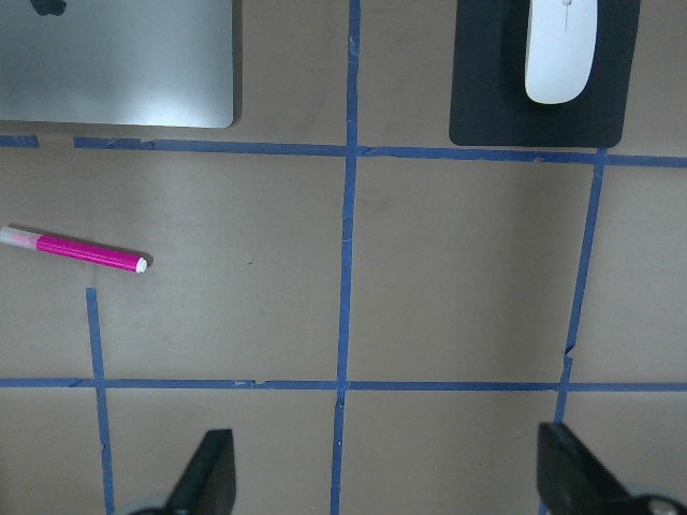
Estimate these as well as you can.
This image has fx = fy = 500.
In the gripper frame, the vertical correction needed to align with the mouse @ (560, 49) is 21.2 centimeters up.
For the fingers to line up with the mouse @ (560, 49), the hand should shift 17.2 centimeters right.
Measured left/right from the fingertips, the pen @ (74, 248) sits 26.6 centimeters left.
In the pointing direction, the distance still to close between the jaws and the pen @ (74, 248) is 30.7 centimeters.
Ignoring sideways offset, the mouse @ (560, 49) is ahead of the fingertips along the gripper's axis by 28.6 centimeters.
